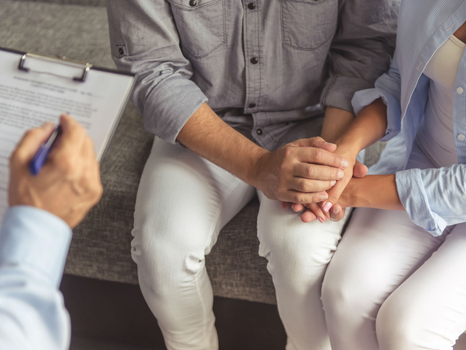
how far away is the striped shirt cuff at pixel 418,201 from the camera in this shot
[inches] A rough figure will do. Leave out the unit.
42

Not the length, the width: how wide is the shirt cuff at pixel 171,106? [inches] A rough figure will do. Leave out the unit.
5

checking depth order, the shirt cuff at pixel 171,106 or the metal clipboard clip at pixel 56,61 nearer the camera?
metal clipboard clip

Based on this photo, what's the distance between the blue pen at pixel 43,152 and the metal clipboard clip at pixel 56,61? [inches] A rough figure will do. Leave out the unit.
9

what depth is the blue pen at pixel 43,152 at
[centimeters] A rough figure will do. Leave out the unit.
78

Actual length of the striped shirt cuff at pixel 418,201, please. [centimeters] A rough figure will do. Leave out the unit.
12

